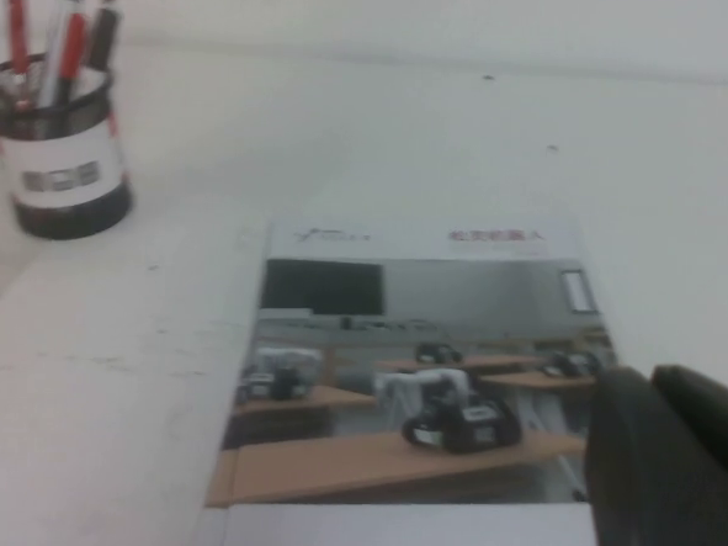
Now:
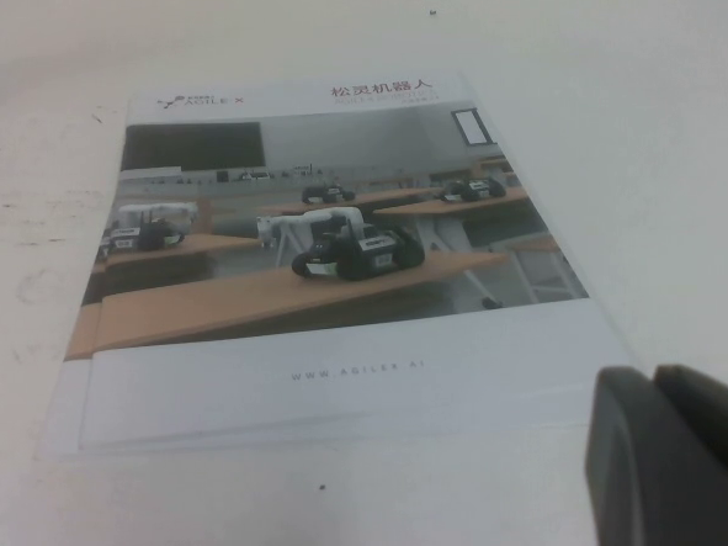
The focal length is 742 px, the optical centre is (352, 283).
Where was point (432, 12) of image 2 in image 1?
[552, 148]
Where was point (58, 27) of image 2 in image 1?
[210, 140]
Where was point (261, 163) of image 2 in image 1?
[381, 311]
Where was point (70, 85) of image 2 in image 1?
[219, 207]
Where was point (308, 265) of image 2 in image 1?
[416, 431]
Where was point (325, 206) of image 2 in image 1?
[436, 366]
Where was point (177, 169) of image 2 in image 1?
[308, 311]
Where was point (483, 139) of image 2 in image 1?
[587, 307]
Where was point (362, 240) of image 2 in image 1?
[466, 409]
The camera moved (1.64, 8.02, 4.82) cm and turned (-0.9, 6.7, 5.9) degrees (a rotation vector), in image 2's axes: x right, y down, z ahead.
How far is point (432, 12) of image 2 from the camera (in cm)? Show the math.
Same point in image 1: (552, 148)
Lens distortion: small
Without the rotation = (552, 148) rotated by (0.9, -6.7, -5.9) degrees = (447, 124)
Disparity in y = 124 - 12 = 112 px
Pixels from centre = 124 - 283 = -159 px
Depth = (focal length · move down - pixels from centre · move ahead) / disparity = (742 · 8.02 - (-159) · 4.82) / 112 = (5950.84 - (-766.38)) / 112 = 6717.22 / 112 = 60.0 cm
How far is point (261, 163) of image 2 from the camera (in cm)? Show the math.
Same point in image 1: (381, 311)
Lens distortion: small
Without the rotation = (381, 311) rotated by (0.9, -6.7, -5.9) degrees = (296, 301)
Disparity in y = 301 - 163 = 138 px
Pixels from centre = 301 - 283 = 18 px
Depth = (focal length · move down - pixels from centre · move ahead) / disparity = (742 · 8.02 - 18 · 4.82) / 138 = (5950.84 - 86.76) / 138 = 5864.08 / 138 = 42.5 cm
